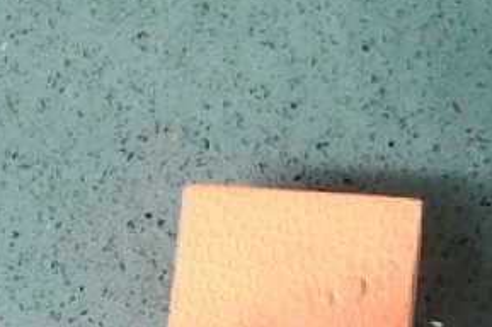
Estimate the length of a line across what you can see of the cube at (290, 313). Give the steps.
Real size ~ 5.8 cm
Endpoints: (172, 303), (413, 325)
Size in the image = sqrt((413 - 172)**2 + (325 - 303)**2) = 242 px
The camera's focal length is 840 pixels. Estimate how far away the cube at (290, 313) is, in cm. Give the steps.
Distance from the camera = focal length * real size / size in the image = 840 * 5.8 / 242 = 20.1 cm
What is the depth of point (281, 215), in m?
0.205
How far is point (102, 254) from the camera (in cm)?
28.2
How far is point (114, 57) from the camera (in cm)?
28.6
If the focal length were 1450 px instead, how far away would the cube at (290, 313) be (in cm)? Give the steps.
Distance from the camera = focal length * real size / size in the image = 1450 * 5.8 / 242 = 34.8 cm
